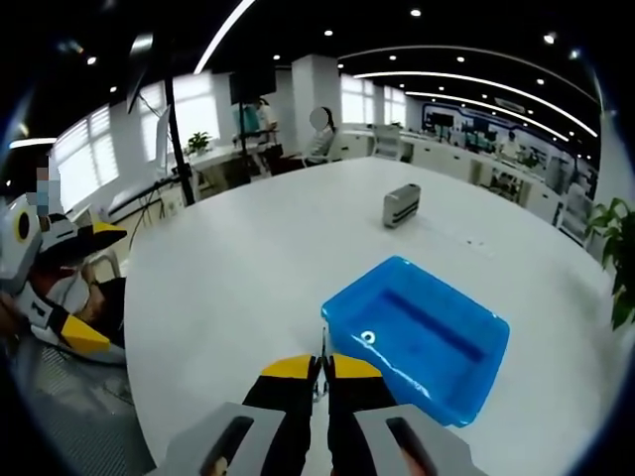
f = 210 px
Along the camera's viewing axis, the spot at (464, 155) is 1.78 meters out.
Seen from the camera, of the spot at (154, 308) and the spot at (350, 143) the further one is the spot at (350, 143).
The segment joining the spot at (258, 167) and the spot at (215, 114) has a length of 2.51 meters.
